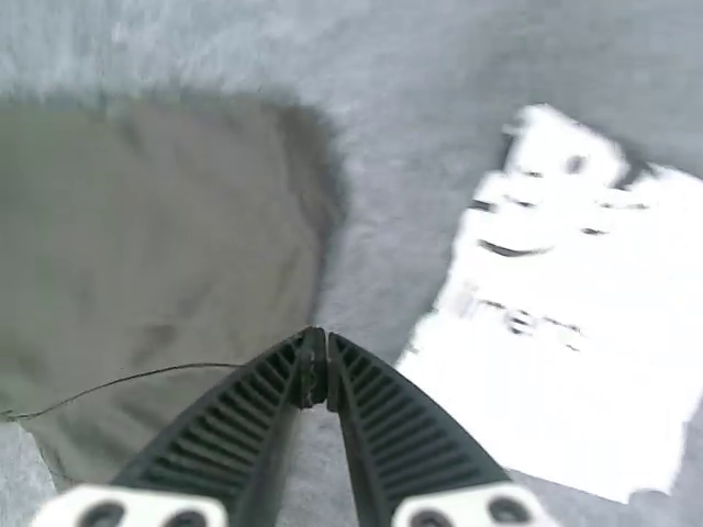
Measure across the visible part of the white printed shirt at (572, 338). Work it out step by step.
True size: about 16.4 cm
Endpoints: (515, 469), (649, 164)
Size in the image = sqrt((649 - 515)^2 + (469 - 164)^2) = 333 px
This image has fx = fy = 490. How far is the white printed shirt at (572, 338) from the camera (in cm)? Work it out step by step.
Distance = focal length * true size / size in the image = 490 * 16.4 / 333 = 24.1 cm
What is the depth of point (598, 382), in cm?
24.8
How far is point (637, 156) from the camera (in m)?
0.256
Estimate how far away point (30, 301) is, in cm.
24.8
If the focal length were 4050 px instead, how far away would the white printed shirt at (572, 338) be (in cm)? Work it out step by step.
Distance = focal length * true size / size in the image = 4050 * 16.4 / 333 = 199.5 cm
